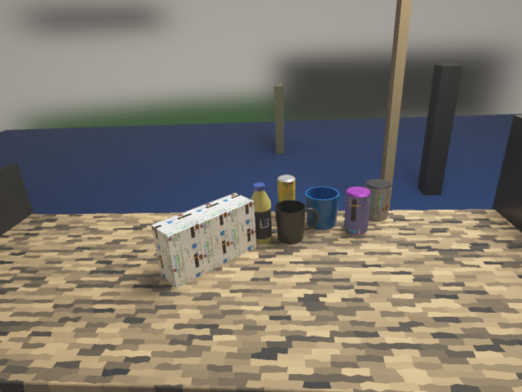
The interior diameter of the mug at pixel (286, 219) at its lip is 8 centimeters.
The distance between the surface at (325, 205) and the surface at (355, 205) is 8 centimeters.
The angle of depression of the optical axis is 24°.
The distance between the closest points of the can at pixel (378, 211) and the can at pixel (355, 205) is 4 centimeters.
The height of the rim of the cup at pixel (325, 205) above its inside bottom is 9 centimeters.
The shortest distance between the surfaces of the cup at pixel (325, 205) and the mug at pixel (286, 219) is 2 centimeters.
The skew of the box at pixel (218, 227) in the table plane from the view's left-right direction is 42°.
